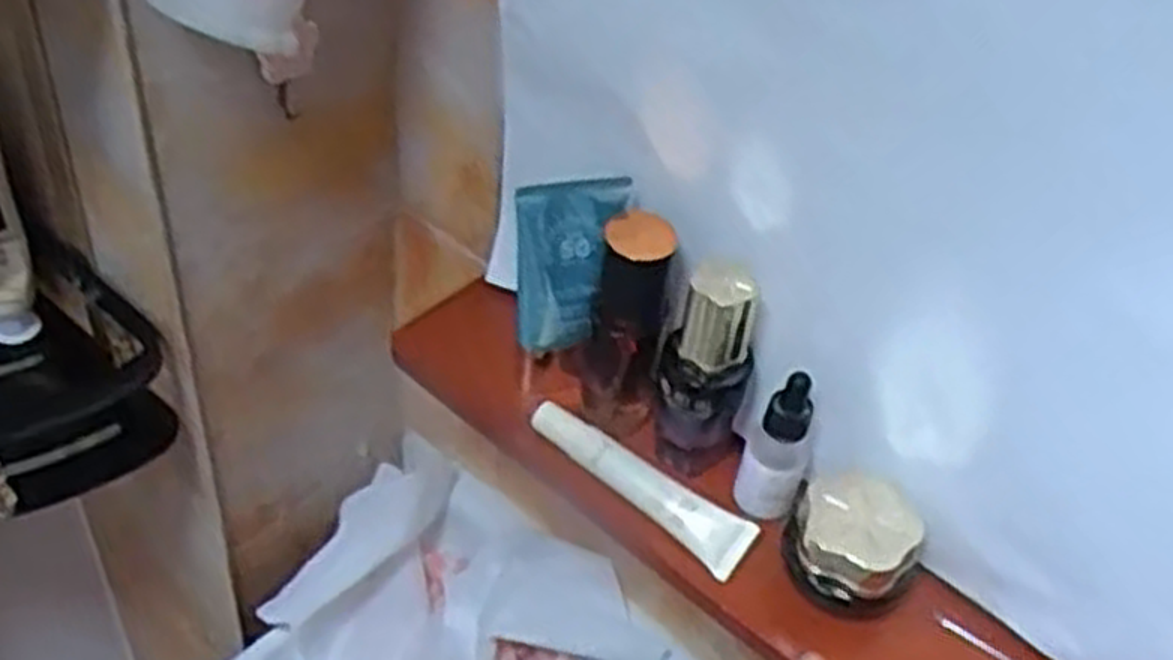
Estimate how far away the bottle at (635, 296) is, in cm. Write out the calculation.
Edges: (646, 209), (611, 407)
Actual span ≈ 9.4 cm
Span in the image = √((646 − 611)² + (407 − 209)²) = 201 px
Focal length ≈ 1170 px
Depth = focal length × actual span ÷ span in the image = 1170 × 9.4 ÷ 201 = 54.7 cm
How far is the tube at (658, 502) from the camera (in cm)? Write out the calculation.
Edges: (533, 410), (745, 557)
Actual span ≈ 12.1 cm
Span in the image = √((745 − 533)² + (557 − 410)²) = 258 px
Depth = focal length × actual span ÷ span in the image = 1170 × 12.1 ÷ 258 = 54.9 cm
